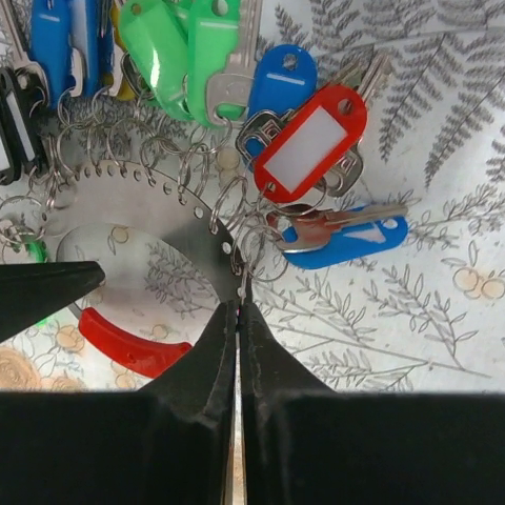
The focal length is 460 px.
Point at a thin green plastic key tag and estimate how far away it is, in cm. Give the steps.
Position in the image: (153, 34)
Edge pixels: (139, 71), (187, 44)
Size in pixels = √((187 − 139)² + (71 − 44)²) = 55 px
Physical size ≈ 2.1 cm
Distance = focal length × physical size ÷ size in pixels = 460 × 2.1 ÷ 55 = 17.6 cm
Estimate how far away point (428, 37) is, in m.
0.153
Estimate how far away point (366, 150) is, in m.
0.171
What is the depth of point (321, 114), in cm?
16.4
